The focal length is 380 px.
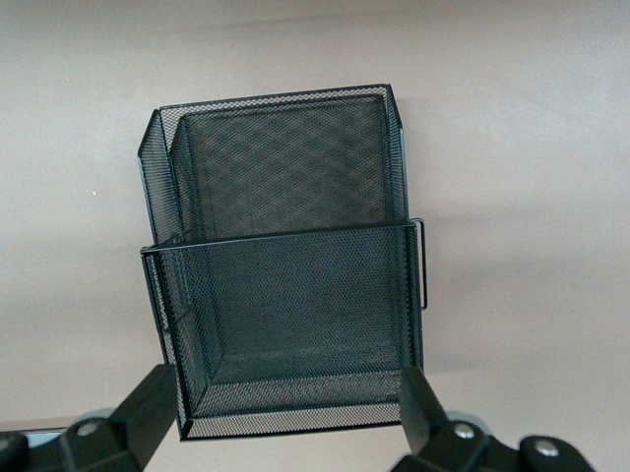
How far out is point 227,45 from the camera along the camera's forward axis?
446 millimetres

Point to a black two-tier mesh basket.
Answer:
(281, 243)

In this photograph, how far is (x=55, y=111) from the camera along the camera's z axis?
0.464 m

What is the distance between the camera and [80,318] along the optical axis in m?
0.518

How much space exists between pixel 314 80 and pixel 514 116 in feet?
0.805

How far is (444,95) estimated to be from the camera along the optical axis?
17.88 inches

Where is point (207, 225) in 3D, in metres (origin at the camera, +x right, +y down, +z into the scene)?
(-0.141, -0.015, 0.487)

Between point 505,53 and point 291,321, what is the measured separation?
420 millimetres

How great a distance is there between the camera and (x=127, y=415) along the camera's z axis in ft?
0.374

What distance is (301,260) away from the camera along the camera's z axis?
0.493 m

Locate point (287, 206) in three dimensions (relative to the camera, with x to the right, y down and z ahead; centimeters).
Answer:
(-3.7, -4.0, 48.3)

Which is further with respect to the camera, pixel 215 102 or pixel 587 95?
pixel 587 95

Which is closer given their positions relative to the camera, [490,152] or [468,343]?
[490,152]

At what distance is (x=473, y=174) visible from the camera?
0.472m

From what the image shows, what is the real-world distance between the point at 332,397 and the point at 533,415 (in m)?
0.326

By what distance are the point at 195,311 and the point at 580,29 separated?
0.556 m

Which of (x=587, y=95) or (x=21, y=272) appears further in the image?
(x=21, y=272)

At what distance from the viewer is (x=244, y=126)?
1.519 feet
